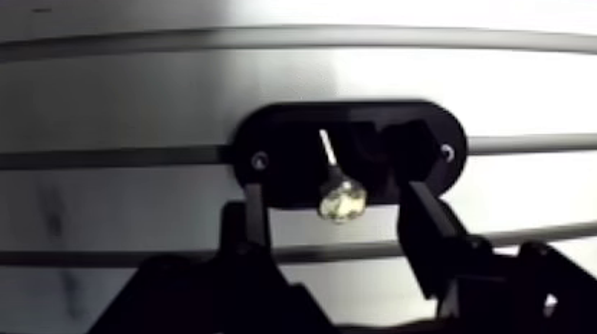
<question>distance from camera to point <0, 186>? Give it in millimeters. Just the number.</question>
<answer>228</answer>
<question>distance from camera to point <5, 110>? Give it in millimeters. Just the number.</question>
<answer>217</answer>
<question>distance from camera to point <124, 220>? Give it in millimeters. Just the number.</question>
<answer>240</answer>
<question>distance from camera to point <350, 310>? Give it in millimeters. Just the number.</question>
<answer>270</answer>
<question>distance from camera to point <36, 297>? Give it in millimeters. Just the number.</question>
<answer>247</answer>
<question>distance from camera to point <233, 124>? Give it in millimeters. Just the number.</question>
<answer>233</answer>
